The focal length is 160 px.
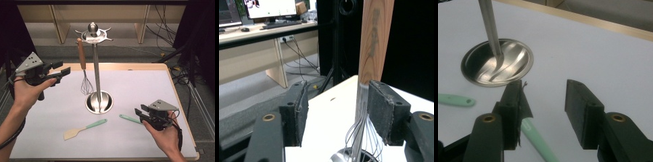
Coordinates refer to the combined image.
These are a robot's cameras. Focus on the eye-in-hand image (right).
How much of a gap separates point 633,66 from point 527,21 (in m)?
0.281

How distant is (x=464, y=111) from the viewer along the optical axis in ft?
0.784

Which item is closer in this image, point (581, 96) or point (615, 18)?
point (581, 96)

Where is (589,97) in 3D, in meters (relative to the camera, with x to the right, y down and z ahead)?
(0.022, 0.008, 0.081)

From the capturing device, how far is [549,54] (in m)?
0.343

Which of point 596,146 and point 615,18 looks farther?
point 615,18

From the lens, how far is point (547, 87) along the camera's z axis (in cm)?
28.4

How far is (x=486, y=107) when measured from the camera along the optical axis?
24.7cm

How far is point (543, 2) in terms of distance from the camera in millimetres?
1869

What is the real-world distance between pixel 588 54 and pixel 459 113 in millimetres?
277

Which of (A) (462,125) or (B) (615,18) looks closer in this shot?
(A) (462,125)

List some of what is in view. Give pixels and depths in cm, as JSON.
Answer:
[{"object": "mint-green handle", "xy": [536, 138], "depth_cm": 21.4}]

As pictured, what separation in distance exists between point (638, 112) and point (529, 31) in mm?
290

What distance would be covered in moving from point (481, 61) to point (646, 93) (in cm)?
30.9

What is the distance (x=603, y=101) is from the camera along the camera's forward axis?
0.889ft

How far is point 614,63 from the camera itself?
1.102 ft

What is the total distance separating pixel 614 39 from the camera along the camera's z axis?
391 mm

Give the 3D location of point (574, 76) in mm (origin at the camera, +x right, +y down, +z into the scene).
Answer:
(55, -9, 306)
